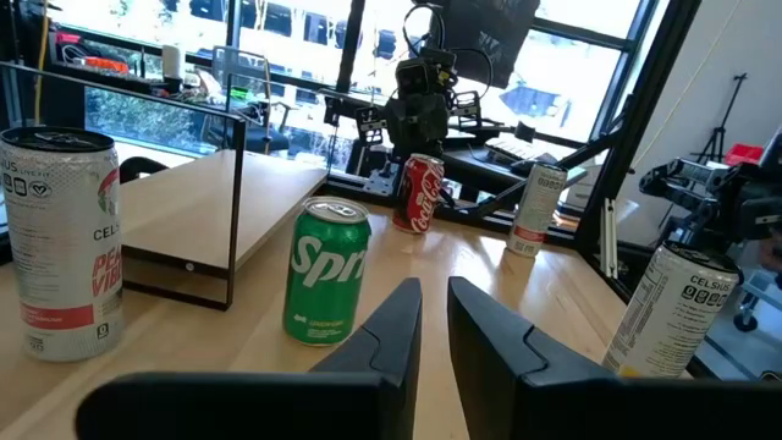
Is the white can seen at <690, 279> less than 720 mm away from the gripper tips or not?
yes
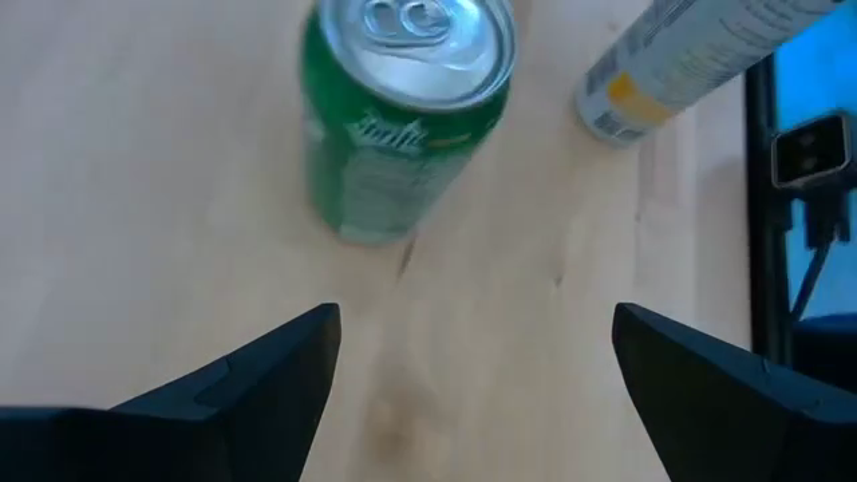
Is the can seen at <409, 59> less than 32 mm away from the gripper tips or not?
no
